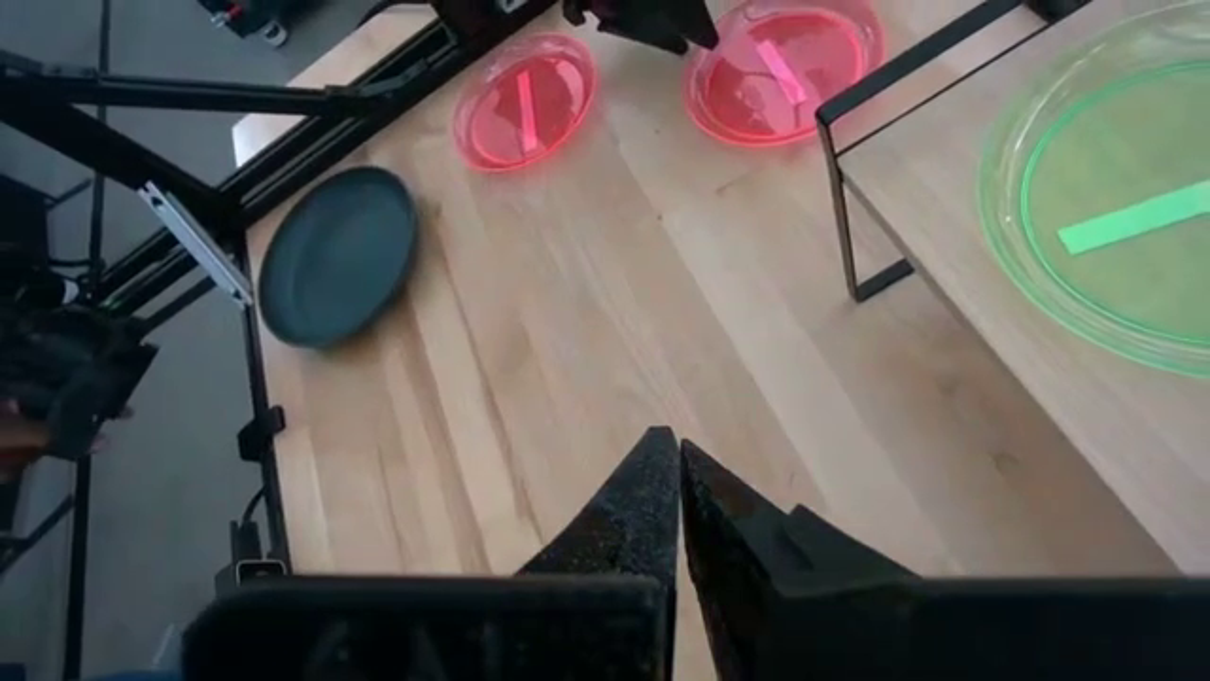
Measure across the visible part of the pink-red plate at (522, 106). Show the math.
Physical size ≈ 15.7 cm
Edges: (472, 166), (578, 42)
Size in pixels = √((578 - 472)² + (166 - 42)²) = 163 px
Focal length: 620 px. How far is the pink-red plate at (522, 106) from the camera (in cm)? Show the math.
Depth = focal length · physical size / size in pixels = 620 · 15.7 / 163 = 59.7 cm
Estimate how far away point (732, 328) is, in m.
0.440
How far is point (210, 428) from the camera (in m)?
1.875
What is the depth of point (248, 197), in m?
0.699
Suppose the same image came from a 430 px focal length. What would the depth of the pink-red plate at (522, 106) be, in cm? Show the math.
Depth = focal length · physical size / size in pixels = 430 · 15.7 / 163 = 41.4 cm
